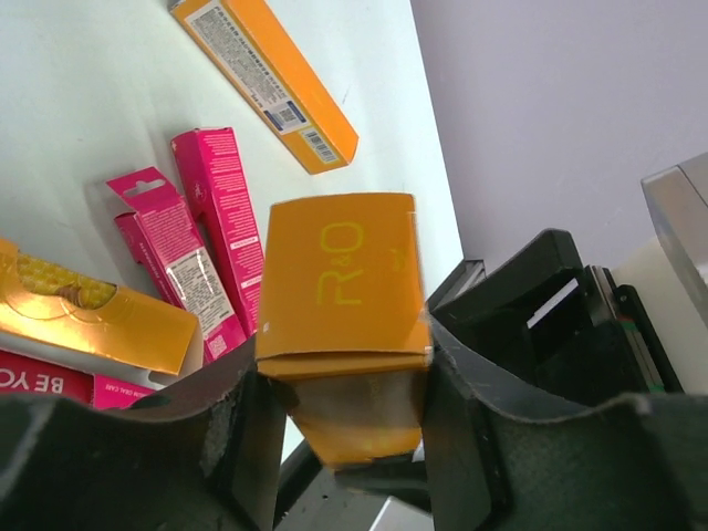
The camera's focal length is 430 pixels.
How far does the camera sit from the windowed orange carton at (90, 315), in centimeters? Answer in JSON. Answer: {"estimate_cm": 22}
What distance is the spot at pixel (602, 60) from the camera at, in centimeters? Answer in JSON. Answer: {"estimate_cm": 64}
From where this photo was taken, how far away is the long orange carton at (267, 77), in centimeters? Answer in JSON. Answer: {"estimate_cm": 35}
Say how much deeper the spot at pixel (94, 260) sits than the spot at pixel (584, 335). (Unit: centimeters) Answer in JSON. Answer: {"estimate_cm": 10}
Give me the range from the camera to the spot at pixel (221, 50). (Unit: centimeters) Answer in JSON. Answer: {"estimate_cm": 34}
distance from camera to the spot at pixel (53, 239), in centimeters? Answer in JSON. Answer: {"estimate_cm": 25}
